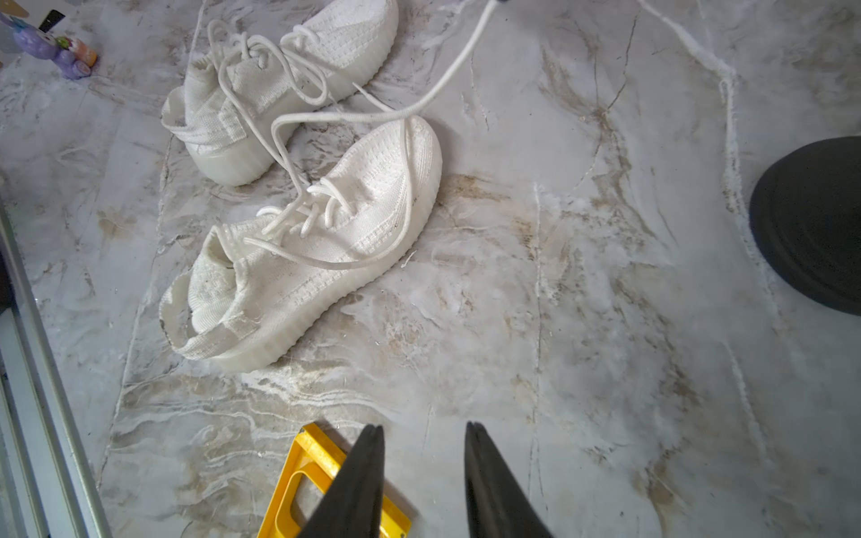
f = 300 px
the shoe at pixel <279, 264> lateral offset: left by 3.9 inches
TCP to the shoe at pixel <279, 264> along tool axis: 4.7 inches
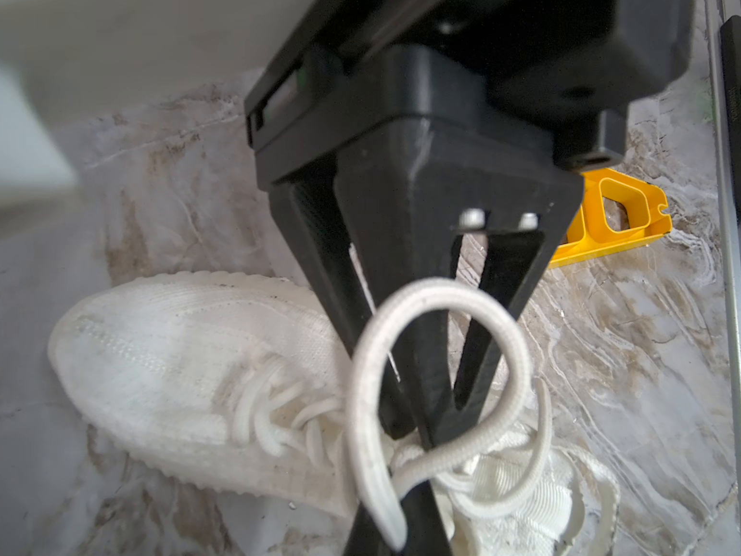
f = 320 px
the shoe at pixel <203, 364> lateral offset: left by 3.2 inches
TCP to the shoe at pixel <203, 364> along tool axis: 1.8 inches
